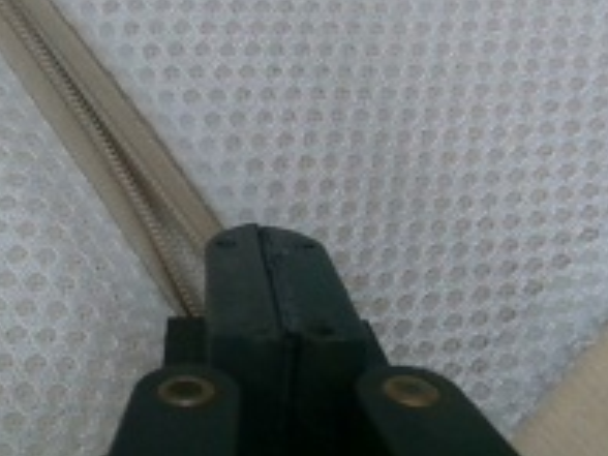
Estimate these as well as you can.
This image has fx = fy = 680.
[request] From this vantage point, how far off is the spot at pixel <532, 20>?
[reply] About 133 millimetres.
[request] From the camera, how far is the zipper at <57, 72>?
[reply] About 101 millimetres.
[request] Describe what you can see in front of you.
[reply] My dark gripper fingers are closed together in front of a pale mesh fabric with a pattern of small holes. A beige zipper runs diagonally from the top left towards the gripper. There is also a plain tan surface in the bottom right corner.
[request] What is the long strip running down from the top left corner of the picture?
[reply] It's a zipper with fabric tape along both sides.
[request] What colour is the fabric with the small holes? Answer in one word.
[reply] White
[request] How far is the spot at pixel <497, 417> from me, looking through this camera?
[reply] About 114 millimetres.
